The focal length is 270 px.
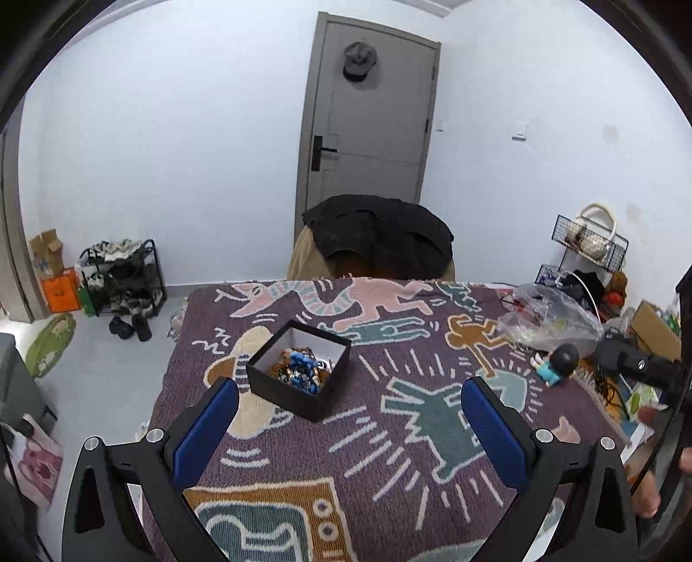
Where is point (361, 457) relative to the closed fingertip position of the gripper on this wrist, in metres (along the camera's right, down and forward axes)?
(0.016, 0.155, 0.153)

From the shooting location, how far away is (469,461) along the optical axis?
27.7cm

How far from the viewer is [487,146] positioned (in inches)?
42.90

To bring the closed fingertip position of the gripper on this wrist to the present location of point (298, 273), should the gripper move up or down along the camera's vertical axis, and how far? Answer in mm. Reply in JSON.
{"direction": "up", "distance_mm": 115}

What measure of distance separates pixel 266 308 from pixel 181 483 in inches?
19.06

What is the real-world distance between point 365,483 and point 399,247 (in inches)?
26.62

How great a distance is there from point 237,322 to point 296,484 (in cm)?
32.3

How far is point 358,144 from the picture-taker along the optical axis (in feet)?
5.02

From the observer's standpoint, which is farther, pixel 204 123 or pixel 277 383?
pixel 204 123

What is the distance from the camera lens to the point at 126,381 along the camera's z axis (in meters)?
1.04

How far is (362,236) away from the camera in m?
0.76

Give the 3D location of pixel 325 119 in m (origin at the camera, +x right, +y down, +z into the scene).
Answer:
(-0.144, -1.134, 1.383)

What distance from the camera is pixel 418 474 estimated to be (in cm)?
26.5

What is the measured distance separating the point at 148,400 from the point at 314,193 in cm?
158.9

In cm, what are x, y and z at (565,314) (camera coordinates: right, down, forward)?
(50.9, 3.3, 47.3)

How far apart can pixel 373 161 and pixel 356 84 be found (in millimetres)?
566

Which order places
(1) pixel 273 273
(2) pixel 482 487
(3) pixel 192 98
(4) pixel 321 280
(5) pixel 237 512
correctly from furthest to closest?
(1) pixel 273 273 → (3) pixel 192 98 → (4) pixel 321 280 → (2) pixel 482 487 → (5) pixel 237 512

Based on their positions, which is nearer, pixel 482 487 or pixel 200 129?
pixel 482 487

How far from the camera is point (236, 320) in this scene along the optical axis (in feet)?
1.57

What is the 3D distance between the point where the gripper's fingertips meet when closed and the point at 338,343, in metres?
0.26

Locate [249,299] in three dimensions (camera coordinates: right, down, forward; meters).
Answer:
(-0.205, -0.002, 0.529)

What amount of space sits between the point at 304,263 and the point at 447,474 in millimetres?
643

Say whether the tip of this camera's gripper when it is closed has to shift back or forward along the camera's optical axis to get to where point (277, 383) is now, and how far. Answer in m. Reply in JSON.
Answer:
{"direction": "forward", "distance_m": 0.177}

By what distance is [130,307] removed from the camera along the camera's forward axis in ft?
4.56

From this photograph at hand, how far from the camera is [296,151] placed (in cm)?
146.8

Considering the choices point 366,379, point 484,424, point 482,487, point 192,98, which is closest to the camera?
point 484,424

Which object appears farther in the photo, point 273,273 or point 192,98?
point 273,273
